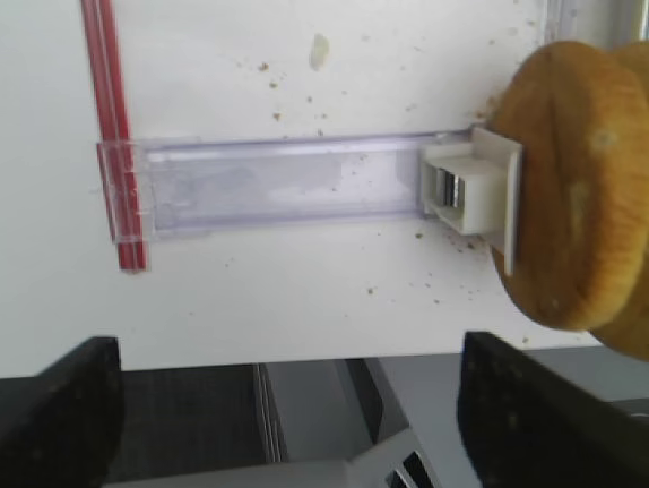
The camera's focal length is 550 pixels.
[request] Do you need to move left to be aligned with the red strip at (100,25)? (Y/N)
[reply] Y
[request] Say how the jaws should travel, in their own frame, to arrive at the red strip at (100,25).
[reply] left 6.6 centimeters, up 7.1 centimeters, forward 10.8 centimeters
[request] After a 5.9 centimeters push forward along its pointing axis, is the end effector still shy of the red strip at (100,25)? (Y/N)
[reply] Y
